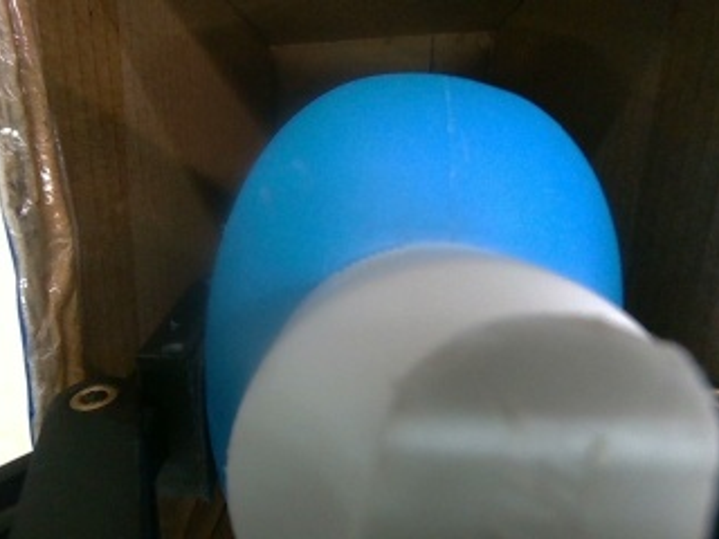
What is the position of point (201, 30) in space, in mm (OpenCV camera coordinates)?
(-39, -59, 117)

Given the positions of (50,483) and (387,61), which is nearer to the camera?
(50,483)

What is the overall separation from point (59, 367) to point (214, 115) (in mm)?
85

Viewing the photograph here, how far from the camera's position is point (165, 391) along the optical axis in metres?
0.077

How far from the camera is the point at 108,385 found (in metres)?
0.073

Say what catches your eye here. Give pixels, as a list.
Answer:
- white cap (481, 414)
- rounded blue bottle (425, 169)

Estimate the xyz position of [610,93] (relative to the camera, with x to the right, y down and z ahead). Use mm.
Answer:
(52, -37, 104)

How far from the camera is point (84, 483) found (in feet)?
0.191

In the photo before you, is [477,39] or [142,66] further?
[477,39]

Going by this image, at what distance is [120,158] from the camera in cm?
8.1

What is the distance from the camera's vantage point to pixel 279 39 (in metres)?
0.193

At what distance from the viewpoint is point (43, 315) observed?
0.066 m

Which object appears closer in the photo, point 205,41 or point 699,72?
point 699,72

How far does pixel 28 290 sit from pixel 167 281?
1.21 inches

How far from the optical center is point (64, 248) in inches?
2.64

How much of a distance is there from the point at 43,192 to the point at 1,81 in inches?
0.56

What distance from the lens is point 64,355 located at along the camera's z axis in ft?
0.217
